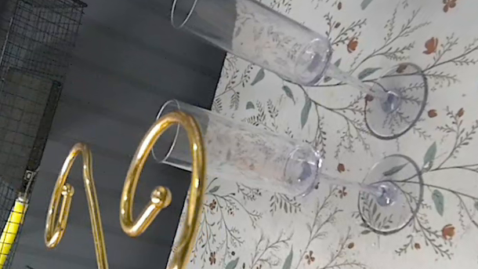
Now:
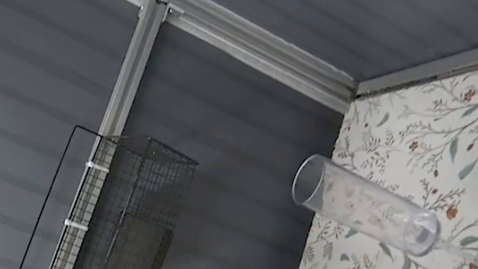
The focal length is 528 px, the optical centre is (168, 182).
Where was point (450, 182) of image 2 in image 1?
[353, 13]
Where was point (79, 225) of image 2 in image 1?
out of view
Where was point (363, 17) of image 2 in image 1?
out of view
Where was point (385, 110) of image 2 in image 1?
out of view
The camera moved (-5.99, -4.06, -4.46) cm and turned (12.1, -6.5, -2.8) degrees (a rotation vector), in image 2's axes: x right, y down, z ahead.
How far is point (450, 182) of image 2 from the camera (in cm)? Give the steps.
Match in image 1: (353, 13)
Lens distortion: small, but non-square pixels can throw off triangulation
Estimated depth ≈ 64.3 cm
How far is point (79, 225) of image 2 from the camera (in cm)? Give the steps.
Match in image 1: out of view, so can't triangulate
Estimated depth ≈ 80.0 cm
